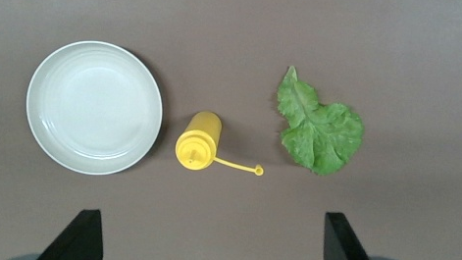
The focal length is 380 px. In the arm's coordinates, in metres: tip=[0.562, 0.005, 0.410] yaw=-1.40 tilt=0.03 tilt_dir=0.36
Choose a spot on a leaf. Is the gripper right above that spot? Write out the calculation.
Leaf: at (321, 126)
Going straight down, the gripper lands at: (233, 99)
Gap right in the image ≈ 0.128 m
Gap up in the image ≈ -0.038 m
Image right, in the arm's axes = (cos(yaw), sin(yaw)) = (cos(-1.40), sin(-1.40)) = (0.170, -0.985)
Image up, in the arm's axes = (-sin(yaw), cos(yaw)) = (0.985, 0.170)
Move = gap right × image right + gap up × image up = 0.128 × (0.170, -0.985) + (-0.038) × (0.985, 0.170) = (-0.016, -0.133) m
Target = tip + move = (0.562, 0.005) + (-0.016, -0.133) = (0.546, -0.128) m
Length of the move = √((-0.016)² + (-0.133)²) = 0.134 m
Lined up (within 0.02 m)? 0.134 ≥ 0.02, so no
